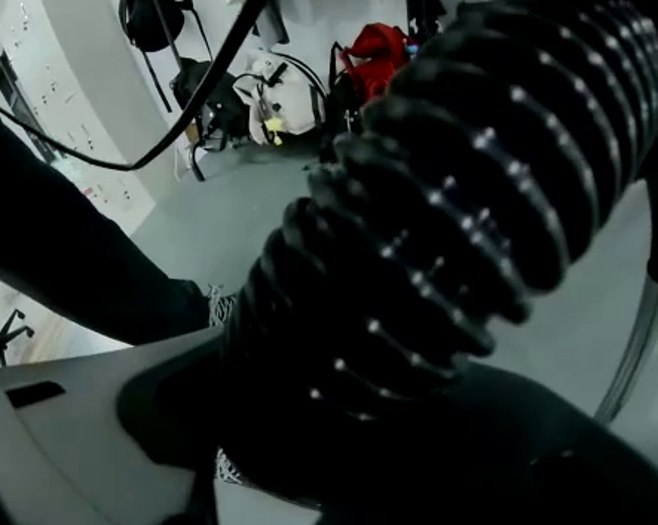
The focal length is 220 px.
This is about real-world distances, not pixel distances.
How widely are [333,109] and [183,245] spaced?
28.82 inches

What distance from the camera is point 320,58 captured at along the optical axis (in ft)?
2.524

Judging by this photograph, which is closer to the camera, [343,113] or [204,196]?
[343,113]

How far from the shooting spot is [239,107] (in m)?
0.706

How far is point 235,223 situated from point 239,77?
0.573 m

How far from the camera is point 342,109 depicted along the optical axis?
2.123 feet

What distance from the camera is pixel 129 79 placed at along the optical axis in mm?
698

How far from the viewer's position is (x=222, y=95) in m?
0.663

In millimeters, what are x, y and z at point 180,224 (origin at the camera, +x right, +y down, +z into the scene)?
(-591, -136, 769)

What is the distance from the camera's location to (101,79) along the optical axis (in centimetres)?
55.5

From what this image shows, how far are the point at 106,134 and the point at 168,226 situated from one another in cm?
78.9

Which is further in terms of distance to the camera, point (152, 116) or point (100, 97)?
point (152, 116)

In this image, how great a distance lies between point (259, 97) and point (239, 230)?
0.522 metres

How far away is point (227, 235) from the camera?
72.0 centimetres

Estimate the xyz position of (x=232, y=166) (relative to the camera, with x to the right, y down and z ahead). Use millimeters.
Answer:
(-462, -459, 954)

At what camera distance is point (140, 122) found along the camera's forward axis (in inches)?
35.14

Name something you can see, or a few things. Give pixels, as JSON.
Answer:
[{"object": "ribbed hose", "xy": [486, 189]}]

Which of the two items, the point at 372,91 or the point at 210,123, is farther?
the point at 210,123
